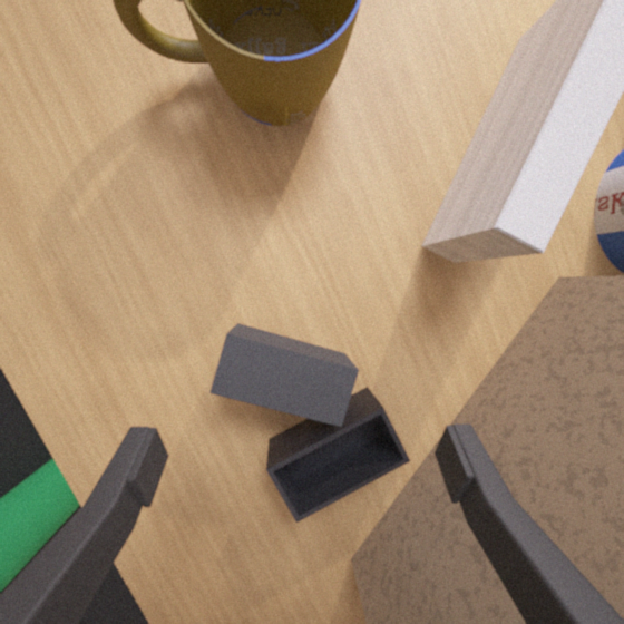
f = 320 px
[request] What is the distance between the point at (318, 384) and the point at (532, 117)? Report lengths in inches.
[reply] 6.3 inches
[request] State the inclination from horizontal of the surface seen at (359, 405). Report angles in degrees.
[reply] 90°
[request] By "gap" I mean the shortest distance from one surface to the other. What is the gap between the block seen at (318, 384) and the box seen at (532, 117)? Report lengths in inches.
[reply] 3.3 inches
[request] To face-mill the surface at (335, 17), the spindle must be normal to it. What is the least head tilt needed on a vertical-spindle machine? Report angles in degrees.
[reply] 83°
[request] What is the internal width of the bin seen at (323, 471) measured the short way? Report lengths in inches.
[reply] 1.2 inches
